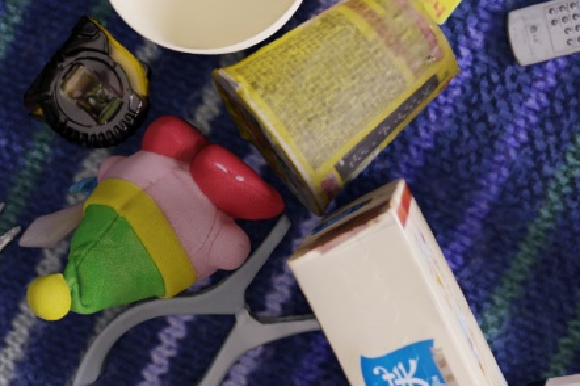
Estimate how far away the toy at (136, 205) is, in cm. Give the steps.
Opposite edges: (43, 320), (236, 155)
Real span: about 14.1 cm
Span in the image = sqrt((236 - 43)^2 + (320 - 155)^2) = 254 px
Focal length: about 1200 px
Distance from the camera = focal length * real span / span in the image = 1200 * 14.1 / 254 = 66.6 cm
